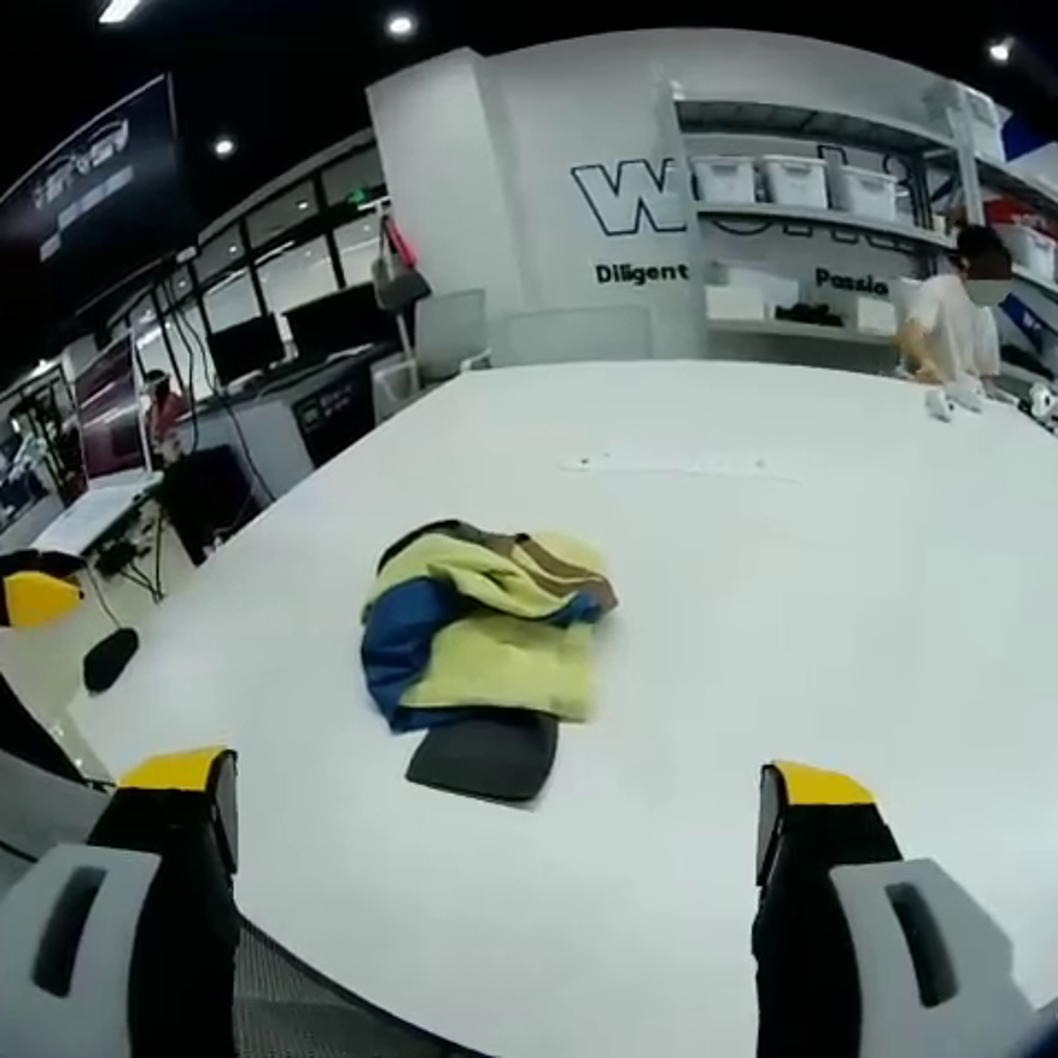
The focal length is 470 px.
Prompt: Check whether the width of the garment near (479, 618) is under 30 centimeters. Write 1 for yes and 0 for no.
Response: 1

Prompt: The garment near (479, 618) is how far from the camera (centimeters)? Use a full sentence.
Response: The depth of the garment near (479, 618) is 34.5 centimeters.

